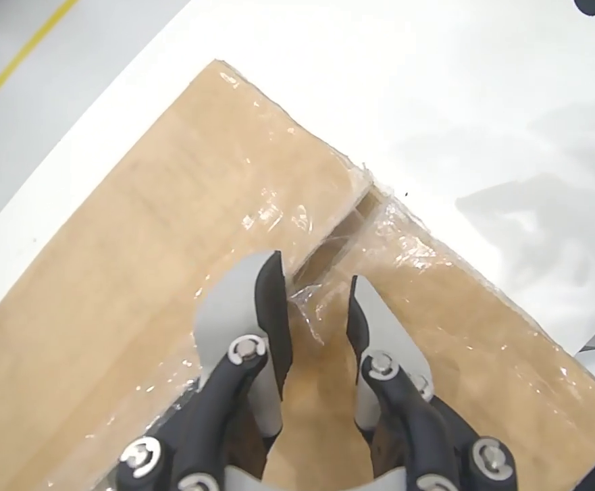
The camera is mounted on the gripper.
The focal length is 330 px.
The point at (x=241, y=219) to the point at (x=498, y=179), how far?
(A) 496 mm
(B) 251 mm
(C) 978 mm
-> B
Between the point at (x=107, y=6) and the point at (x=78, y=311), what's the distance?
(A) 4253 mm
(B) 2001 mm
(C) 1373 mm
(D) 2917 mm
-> B
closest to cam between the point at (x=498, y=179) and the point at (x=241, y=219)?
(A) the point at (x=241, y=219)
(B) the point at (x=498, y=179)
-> A
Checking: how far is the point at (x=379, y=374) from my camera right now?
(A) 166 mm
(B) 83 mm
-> B
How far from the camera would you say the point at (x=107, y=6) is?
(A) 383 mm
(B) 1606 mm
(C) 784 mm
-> B
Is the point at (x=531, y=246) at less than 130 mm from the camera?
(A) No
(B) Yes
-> A
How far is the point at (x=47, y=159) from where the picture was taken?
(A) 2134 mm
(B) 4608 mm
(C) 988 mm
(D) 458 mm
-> D
